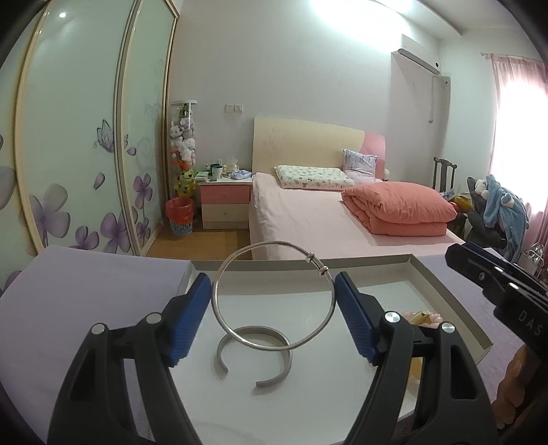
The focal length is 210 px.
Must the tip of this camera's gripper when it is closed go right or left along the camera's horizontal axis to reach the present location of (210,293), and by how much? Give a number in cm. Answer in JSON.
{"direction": "left", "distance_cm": 3.5}

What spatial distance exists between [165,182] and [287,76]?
164.3cm

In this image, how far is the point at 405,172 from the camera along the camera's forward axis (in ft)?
7.618

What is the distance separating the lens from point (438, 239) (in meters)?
1.059

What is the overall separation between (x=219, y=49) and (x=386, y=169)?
7.528 feet

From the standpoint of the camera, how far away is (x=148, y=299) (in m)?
0.211

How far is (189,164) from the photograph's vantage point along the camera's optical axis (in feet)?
5.876

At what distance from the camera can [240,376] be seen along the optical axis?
0.144 m

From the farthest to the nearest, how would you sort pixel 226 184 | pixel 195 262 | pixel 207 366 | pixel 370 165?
pixel 370 165, pixel 226 184, pixel 195 262, pixel 207 366

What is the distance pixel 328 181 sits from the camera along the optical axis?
5.566 feet

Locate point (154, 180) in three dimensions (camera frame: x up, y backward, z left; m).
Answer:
(0.384, -1.660, 1.072)

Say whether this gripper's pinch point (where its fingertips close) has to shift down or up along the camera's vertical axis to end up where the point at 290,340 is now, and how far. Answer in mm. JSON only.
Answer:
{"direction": "down", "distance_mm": 82}

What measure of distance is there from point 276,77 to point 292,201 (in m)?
1.317

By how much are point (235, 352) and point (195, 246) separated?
1.597 m

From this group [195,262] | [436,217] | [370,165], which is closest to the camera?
[195,262]

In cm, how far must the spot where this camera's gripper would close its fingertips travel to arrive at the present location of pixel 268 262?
12.5

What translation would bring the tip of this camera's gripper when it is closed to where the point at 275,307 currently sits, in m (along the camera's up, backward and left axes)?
(-0.061, -0.095, -0.003)

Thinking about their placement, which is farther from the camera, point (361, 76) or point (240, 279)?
point (361, 76)

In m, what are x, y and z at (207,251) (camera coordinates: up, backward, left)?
(-0.225, -1.605, 0.523)

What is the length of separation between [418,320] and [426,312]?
8.4 cm

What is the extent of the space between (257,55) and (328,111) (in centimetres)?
94.1

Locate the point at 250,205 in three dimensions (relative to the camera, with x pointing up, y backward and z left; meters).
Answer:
(0.154, -1.768, 0.189)

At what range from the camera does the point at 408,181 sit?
2387 mm

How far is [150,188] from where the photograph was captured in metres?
1.564

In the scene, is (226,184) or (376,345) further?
(226,184)

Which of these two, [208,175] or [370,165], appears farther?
[370,165]

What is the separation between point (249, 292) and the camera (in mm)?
243
